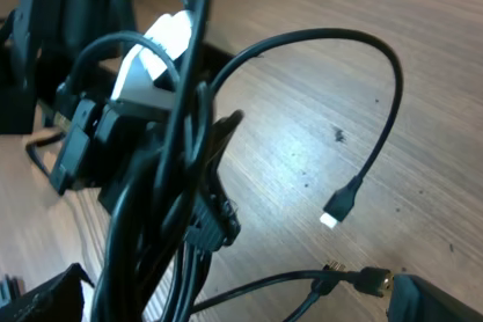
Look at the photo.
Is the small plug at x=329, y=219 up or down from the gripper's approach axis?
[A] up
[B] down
[B] down
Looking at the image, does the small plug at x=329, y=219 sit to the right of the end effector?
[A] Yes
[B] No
[A] Yes
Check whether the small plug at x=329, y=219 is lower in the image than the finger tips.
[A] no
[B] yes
[A] no
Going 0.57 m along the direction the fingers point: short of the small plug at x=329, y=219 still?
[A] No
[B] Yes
[A] No
